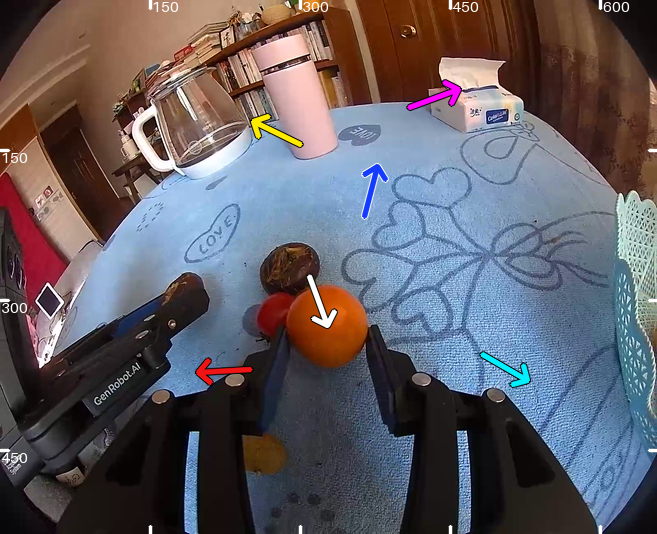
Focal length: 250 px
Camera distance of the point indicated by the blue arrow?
The point indicated by the blue arrow sits about 24.3 centimeters away.

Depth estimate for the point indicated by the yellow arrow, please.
Maybe 123.7 centimeters.

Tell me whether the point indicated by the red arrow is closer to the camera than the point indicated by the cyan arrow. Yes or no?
No

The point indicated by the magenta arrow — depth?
Around 24.4 centimeters.

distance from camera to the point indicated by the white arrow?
Its depth is about 10.3 centimeters.

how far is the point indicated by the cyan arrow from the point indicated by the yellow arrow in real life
I get 155.5 centimeters.

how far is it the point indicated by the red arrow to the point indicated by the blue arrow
I get 24.6 centimeters.

